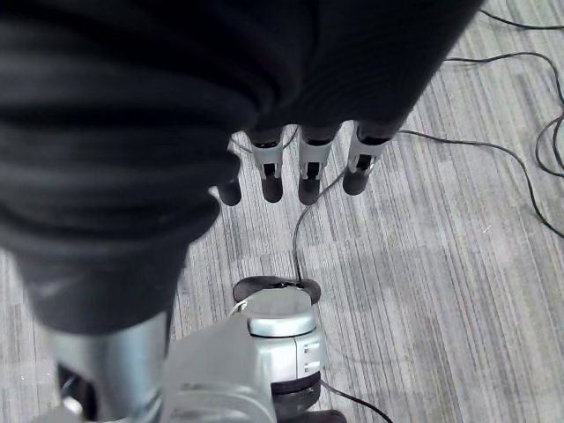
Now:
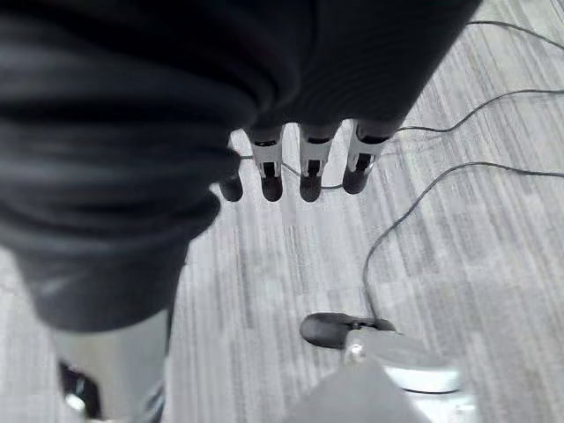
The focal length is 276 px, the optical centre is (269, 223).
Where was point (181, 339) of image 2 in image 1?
hidden
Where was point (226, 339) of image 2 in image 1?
hidden
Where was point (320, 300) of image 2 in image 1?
[252, 265]
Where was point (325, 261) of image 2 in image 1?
[257, 226]
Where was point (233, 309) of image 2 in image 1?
hidden
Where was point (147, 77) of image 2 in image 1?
on the gripper
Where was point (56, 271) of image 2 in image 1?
on the gripper
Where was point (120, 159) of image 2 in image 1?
on the gripper
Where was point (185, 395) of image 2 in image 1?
hidden
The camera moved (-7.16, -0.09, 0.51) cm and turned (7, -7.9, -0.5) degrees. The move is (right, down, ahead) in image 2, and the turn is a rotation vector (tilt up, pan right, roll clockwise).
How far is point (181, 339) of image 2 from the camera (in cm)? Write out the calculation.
In image 1: hidden, so can't triangulate
Estimated depth ≈ 68.7 cm
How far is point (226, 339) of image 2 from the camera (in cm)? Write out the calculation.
In image 1: hidden, so can't triangulate
Estimated depth ≈ 65.5 cm
